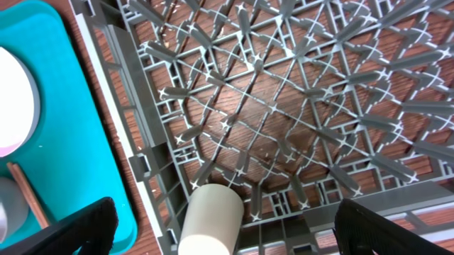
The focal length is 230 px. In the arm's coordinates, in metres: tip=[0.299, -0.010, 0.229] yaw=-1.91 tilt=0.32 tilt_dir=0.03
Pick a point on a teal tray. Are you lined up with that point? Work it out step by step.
Teal tray: pixel (65, 159)
Where the gripper would land: (245, 130)
Offset right in the picture: about -0.292 m
Offset up in the picture: about -0.056 m
Picture right, in the arm's axes = (cos(yaw), sin(yaw)) = (cos(-1.91), sin(-1.91)) = (-0.333, -0.943)
Picture up, in the arm's axes = (-sin(yaw), cos(yaw)) = (0.943, -0.333)
Move = offset right * picture right + offset up * picture up = -0.292 * (-0.333, -0.943) + (-0.056) * (0.943, -0.333) = (0.044, 0.294) m
Goal = tip + move = (0.299, -0.010) + (0.044, 0.294) = (0.343, 0.284) m
Distance to move = sqrt(0.044^2 + 0.294^2) = 0.297 m
Lined up (within 0.02 m)? 0.297 >= 0.02, so no
